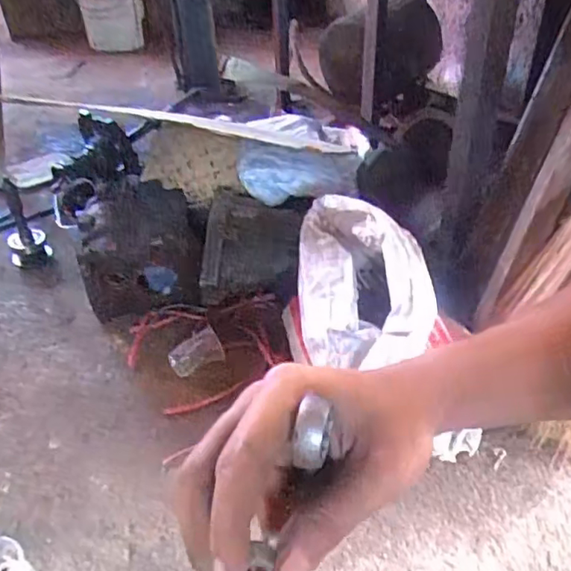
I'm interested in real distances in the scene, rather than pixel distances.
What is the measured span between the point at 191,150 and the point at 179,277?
1.020 ft

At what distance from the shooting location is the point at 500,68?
1593 millimetres

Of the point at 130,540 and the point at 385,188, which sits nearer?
the point at 130,540

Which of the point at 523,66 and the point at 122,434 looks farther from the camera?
the point at 523,66

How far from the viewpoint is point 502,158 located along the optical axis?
40.21 inches

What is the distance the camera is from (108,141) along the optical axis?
4.665 ft

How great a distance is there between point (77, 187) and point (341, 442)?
1.34 meters

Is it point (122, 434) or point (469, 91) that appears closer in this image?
point (122, 434)

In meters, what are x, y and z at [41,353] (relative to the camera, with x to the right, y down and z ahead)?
(-0.456, 0.127, 1.054)

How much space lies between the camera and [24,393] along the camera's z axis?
3.182 feet

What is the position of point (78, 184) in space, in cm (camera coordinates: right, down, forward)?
(-51.9, -25.3, 141.5)

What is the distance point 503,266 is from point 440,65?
4.404ft

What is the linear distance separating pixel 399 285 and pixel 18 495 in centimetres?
62.5

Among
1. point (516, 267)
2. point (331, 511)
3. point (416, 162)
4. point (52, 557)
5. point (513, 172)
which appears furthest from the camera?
point (416, 162)

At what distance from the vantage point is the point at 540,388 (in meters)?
0.32

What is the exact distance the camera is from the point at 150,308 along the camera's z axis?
3.604 feet

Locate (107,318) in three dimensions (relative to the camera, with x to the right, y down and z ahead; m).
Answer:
(-0.344, 0.064, 1.090)

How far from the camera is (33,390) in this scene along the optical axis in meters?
0.97

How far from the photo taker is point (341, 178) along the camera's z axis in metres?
1.26

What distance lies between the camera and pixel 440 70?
2045 millimetres

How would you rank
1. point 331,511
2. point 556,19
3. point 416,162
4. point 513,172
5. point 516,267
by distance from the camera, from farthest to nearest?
1. point 556,19
2. point 416,162
3. point 513,172
4. point 516,267
5. point 331,511

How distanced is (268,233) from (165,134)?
382 mm

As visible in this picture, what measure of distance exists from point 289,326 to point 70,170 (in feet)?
2.58
